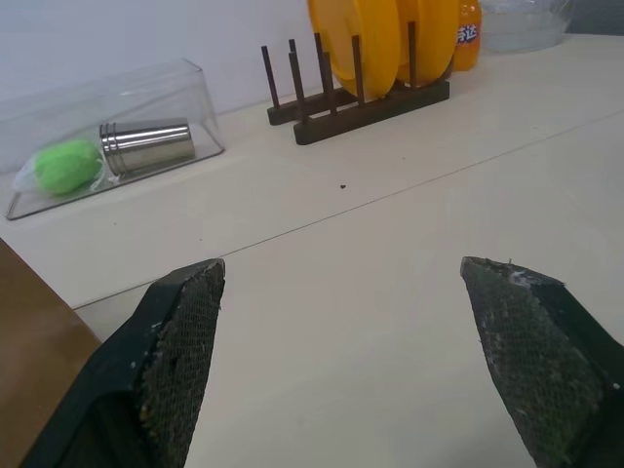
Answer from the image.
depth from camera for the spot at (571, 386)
61 millimetres
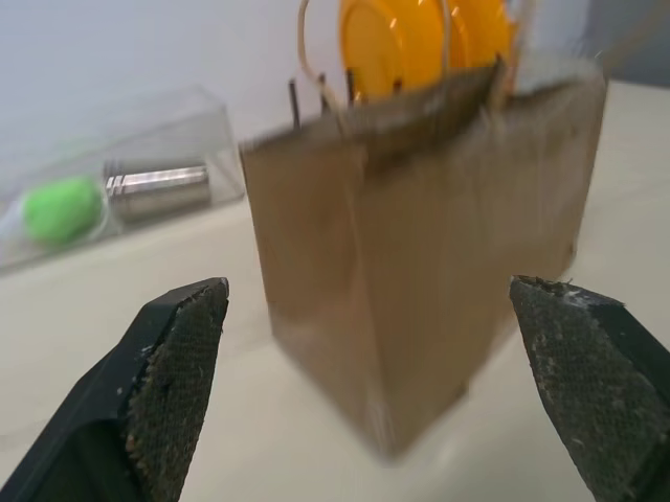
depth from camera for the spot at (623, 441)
64 millimetres
